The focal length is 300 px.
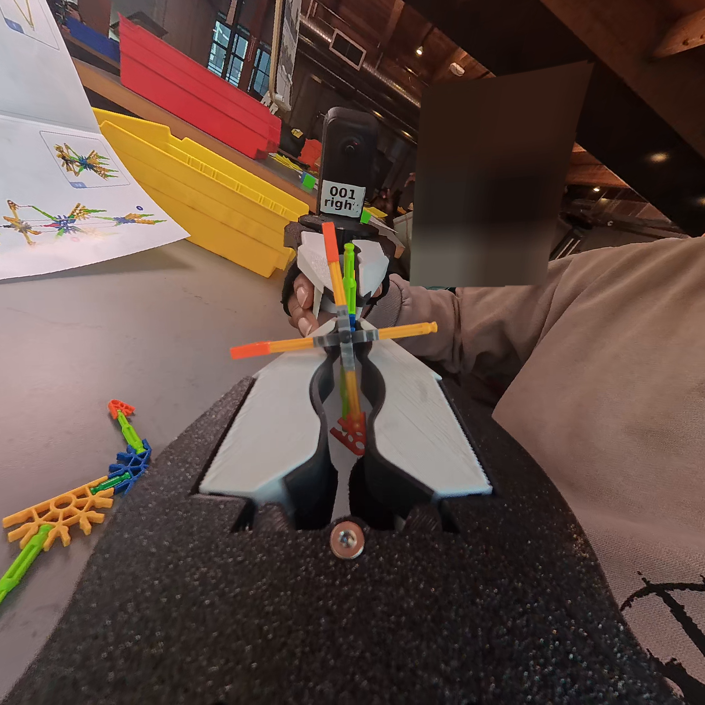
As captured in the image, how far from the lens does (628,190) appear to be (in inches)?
191.10

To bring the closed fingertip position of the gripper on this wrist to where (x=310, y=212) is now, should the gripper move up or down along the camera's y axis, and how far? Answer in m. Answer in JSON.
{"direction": "up", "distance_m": 0.329}

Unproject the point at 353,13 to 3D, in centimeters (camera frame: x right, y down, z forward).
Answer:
(1.4, -530.3, 463.1)

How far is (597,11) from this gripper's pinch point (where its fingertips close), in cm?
465.9

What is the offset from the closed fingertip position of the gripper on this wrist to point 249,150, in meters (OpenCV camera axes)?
(-0.227, -0.431, 0.500)

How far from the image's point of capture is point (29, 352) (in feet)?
0.657

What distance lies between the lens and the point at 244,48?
432.8 centimetres

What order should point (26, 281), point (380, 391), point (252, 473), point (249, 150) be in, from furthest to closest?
point (249, 150) > point (26, 281) > point (380, 391) > point (252, 473)

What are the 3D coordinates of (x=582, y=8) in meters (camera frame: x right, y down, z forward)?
(2.126, -3.170, 2.730)

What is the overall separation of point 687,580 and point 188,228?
23.63 inches

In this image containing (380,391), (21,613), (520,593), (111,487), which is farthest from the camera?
(111,487)

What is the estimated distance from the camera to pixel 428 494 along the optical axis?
0.064 meters

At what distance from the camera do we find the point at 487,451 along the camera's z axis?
0.239ft

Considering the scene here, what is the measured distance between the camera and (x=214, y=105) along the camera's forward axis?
603 mm

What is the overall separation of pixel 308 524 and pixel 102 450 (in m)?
0.133

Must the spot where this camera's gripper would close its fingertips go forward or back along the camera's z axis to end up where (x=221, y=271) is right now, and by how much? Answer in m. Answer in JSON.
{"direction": "forward", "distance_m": 0.273}

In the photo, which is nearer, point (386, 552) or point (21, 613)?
point (386, 552)

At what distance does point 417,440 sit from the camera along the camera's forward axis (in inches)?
2.98

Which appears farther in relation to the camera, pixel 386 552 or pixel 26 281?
pixel 26 281

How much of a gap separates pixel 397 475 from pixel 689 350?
0.305 m

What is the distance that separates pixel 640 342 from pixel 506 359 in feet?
0.572

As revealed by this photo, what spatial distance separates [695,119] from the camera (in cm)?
311.6

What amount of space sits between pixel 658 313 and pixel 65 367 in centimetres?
47.9

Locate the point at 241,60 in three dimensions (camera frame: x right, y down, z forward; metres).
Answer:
(-1.671, -4.380, 4.435)

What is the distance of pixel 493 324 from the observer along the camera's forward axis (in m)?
0.411

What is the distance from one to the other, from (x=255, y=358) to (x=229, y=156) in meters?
0.546

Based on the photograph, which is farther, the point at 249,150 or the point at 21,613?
the point at 249,150
